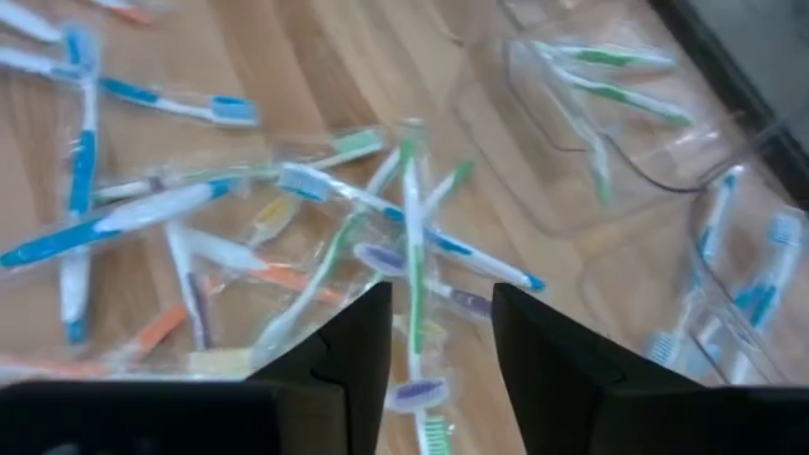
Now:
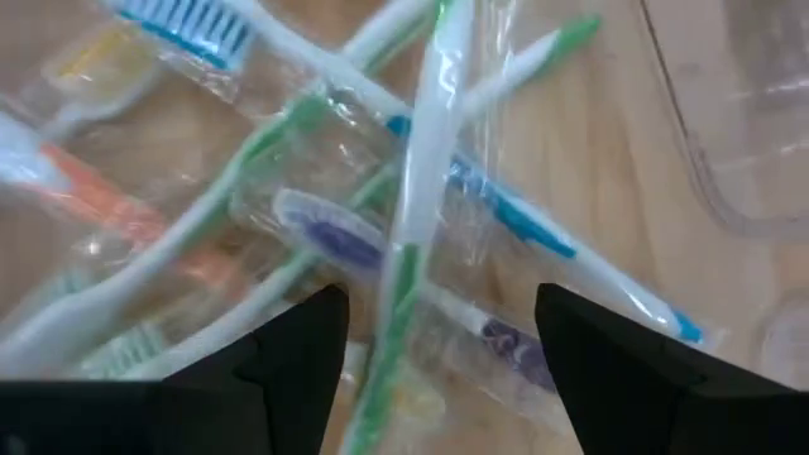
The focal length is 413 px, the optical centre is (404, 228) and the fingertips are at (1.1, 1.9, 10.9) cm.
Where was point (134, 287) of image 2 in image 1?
[304, 306]
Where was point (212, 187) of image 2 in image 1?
[327, 254]
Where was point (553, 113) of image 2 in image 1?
[459, 206]
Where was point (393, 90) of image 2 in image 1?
[391, 202]
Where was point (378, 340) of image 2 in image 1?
[412, 306]
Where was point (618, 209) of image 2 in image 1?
[497, 237]
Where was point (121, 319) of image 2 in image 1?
[301, 322]
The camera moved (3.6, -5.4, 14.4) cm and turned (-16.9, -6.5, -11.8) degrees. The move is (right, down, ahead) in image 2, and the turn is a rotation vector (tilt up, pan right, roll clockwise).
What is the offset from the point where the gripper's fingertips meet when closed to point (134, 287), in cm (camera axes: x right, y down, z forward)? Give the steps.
Match in image 1: (304, 306)
Lens distortion: small
Corrected for the turn = (304, 306) rotated by (16.9, 6.5, 11.8) degrees = (352, 167)
Disparity in x = 352 - 134 = 218 px
Pixels from centre = 352 - 404 = -52 px
Depth = (focal length × move right - pixels from centre × move ahead) / disparity = (413 × 3.6 - (-52) × 14.4) / 218 = (1486.8 - (-748.8)) / 218 = 2235.6 / 218 = 10.3 cm
Right of the camera = (x - centre x) × depth / focal length = (134 - 404) × 10.3 / 413 = -6.7 cm
Down from the camera = (y - centre y) × depth / focal length = (287 - 228) × 10.3 / 413 = 1.5 cm
From the fingertips = (right, down, depth) - fingertips = (-6.7, 1.5, 10.3) - (1.1, 1.9, 10.9) = (-7.8, -0.4, -0.6) cm
Between the fingers? no
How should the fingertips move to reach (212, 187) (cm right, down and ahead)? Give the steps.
Match in image 1: (327, 254)
Lens distortion: small
Corrected for the turn = (327, 254) rotated by (16.9, 6.5, 11.8) degrees = (382, 120)
Disparity in x = 382 - 212 = 170 px
Pixels from centre = 382 - 404 = -22 px
Depth = (focal length × move right - pixels from centre × move ahead) / disparity = (413 × 3.6 - (-22) × 14.4) / 170 = (1486.8 - (-316.8)) / 170 = 1803.6 / 170 = 10.6 cm
Right of the camera = (x - centre x) × depth / focal length = (212 - 404) × 10.6 / 413 = -4.9 cm
Down from the camera = (y - centre y) × depth / focal length = (187 - 228) × 10.6 / 413 = -1.1 cm
From the fingertips = (right, down, depth) - fingertips = (-4.9, -1.1, 10.6) - (1.1, 1.9, 10.9) = (-6.0, -3.0, -0.3) cm
Between the fingers? no
